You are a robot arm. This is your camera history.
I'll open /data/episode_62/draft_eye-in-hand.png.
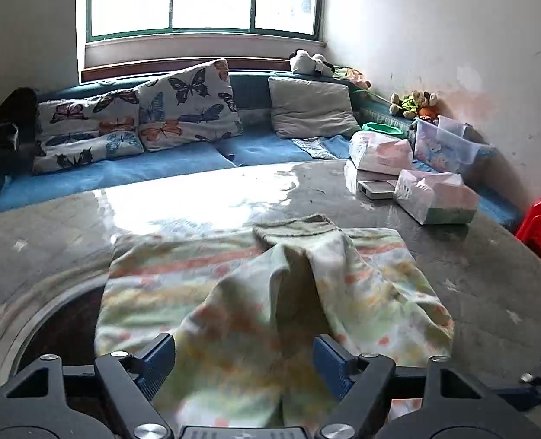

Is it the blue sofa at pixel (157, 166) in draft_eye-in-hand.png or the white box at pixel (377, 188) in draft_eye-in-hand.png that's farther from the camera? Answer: The blue sofa.
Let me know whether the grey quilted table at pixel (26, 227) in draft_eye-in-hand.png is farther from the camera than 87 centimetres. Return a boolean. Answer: False
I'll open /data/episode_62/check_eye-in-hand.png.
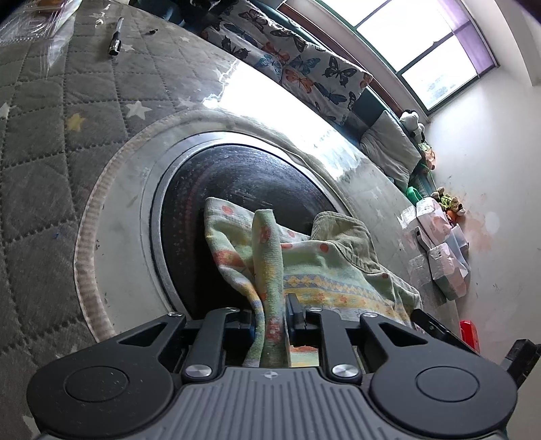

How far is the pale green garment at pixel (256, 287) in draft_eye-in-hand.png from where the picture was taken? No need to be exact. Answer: About 22 centimetres.
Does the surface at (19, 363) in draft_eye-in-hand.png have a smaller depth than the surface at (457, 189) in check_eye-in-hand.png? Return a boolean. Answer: True
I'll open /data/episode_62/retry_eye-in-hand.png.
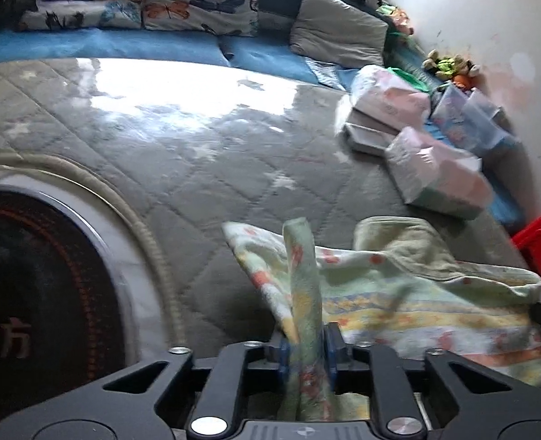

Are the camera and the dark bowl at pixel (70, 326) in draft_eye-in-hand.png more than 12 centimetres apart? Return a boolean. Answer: True
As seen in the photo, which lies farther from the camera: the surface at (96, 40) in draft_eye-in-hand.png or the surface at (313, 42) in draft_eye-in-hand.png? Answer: The surface at (313, 42) in draft_eye-in-hand.png.
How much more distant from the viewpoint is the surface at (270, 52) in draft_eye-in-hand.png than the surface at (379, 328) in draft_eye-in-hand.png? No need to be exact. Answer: About 233 centimetres.
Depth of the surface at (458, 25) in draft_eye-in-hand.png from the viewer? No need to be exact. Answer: About 149 centimetres.
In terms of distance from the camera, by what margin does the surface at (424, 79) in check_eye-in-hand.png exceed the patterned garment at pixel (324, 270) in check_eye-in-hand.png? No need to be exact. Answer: About 186 centimetres.
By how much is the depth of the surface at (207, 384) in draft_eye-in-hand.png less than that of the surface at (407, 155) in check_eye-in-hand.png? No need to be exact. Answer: 167 centimetres.
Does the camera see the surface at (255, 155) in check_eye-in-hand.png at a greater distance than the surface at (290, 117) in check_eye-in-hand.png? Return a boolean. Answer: False
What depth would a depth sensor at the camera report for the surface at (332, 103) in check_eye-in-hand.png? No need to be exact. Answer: About 159 centimetres.
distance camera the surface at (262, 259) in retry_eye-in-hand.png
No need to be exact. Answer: About 17 centimetres.
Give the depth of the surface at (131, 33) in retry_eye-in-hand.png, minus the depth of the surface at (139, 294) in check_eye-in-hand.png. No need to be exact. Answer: 106 centimetres.
